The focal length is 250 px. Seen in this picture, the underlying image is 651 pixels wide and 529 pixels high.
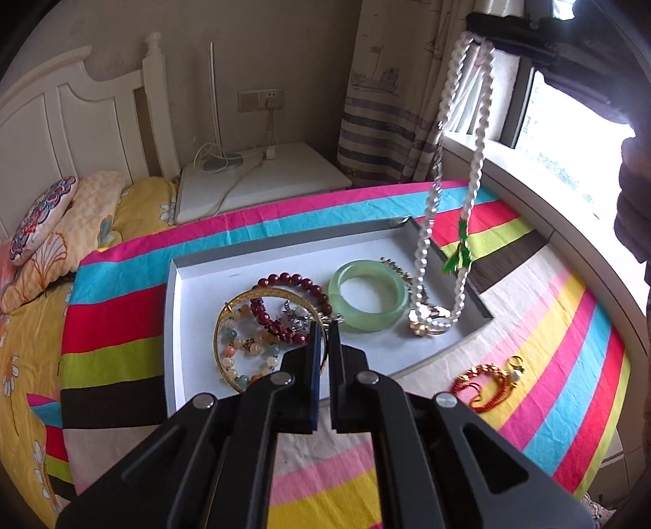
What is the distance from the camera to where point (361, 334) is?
0.717 feet

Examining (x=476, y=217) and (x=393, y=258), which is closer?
(x=393, y=258)

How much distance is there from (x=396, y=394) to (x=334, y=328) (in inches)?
1.99

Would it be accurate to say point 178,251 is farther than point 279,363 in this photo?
Yes

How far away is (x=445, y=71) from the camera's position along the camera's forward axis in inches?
16.19

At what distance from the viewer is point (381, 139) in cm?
72.0

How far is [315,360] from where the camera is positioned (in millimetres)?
94

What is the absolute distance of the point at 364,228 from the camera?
0.961 ft

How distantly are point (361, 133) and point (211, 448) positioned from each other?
83.1 centimetres

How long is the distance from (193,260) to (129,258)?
0.415ft

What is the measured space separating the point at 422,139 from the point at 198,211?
62.1 centimetres

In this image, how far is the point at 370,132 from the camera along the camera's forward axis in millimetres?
705

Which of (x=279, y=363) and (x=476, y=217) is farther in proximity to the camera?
(x=476, y=217)

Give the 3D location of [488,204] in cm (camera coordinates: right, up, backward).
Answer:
(34.4, 13.3, -43.2)

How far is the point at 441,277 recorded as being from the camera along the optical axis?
10.33 inches

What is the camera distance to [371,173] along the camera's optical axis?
0.786 m

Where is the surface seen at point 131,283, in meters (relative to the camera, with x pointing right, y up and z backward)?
(-0.233, -0.019, -0.237)

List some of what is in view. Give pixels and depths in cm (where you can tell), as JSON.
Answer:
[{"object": "white pearl necklace", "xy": [476, 163]}, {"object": "white tray", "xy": [195, 276], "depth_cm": 24.7}, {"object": "green charm", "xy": [457, 260]}, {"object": "striped cloth", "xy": [549, 326]}, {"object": "dark red bead bracelet", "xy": [293, 303]}, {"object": "gold brooch", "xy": [418, 329], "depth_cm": 21.6}]
